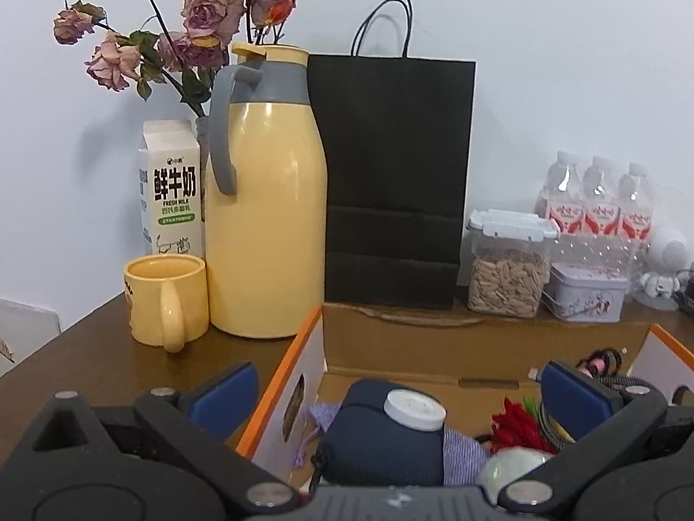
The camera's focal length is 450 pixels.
Width of the white round cap please. Answer in meters. Leave out the unit. -> 0.040
What is the true 3D distance from the navy pouch at (x=379, y=447) to the open cardboard box at (x=481, y=336) in meters? Leave out the unit. -> 0.183
Between the yellow thermos jug at (x=267, y=202) and the white round cap at (x=414, y=409), how far is it in meters? Leave out the unit. -> 0.262
